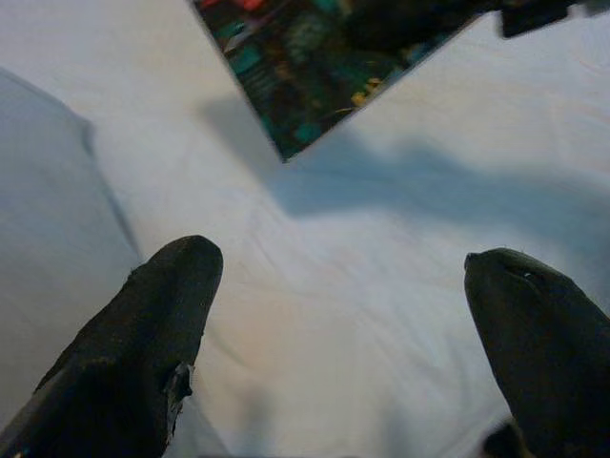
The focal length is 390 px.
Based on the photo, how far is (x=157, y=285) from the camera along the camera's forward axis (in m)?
0.074

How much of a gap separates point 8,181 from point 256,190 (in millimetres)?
175

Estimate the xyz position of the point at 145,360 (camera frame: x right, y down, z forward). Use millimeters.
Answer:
(-27, 21, 64)

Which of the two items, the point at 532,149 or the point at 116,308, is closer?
the point at 116,308

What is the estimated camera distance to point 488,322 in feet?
0.291

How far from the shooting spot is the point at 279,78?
0.251 m

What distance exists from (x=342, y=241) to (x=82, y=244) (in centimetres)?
17.3

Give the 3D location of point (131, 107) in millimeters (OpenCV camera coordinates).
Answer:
(-191, -131, 411)

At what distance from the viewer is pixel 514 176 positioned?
12.85 inches

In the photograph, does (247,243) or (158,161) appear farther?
(158,161)

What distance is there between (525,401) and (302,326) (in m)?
0.198

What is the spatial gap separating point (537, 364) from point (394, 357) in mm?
191

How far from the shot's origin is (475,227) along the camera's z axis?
30.2cm

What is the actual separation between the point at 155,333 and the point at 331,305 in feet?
0.692

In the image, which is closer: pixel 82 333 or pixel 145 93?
pixel 82 333

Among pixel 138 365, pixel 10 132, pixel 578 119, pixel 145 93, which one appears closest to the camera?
pixel 138 365

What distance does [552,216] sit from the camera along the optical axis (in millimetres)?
312

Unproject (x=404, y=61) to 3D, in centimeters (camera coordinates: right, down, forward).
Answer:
(5.0, -8.9, 20.3)

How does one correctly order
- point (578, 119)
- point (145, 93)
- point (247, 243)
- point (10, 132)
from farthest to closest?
1. point (145, 93)
2. point (578, 119)
3. point (247, 243)
4. point (10, 132)

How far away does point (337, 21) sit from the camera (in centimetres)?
22.1

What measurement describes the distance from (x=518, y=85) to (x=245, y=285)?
333 mm

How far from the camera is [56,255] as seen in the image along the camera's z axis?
0.177 metres

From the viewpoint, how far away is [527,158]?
1.102 ft
